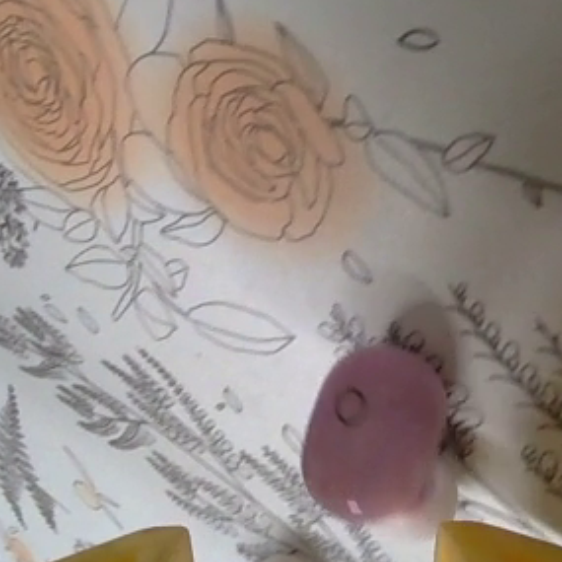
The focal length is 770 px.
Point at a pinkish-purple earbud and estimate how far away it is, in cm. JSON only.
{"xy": [371, 462], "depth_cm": 8.7}
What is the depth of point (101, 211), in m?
0.12
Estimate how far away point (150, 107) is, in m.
0.10
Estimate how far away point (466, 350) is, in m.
0.09
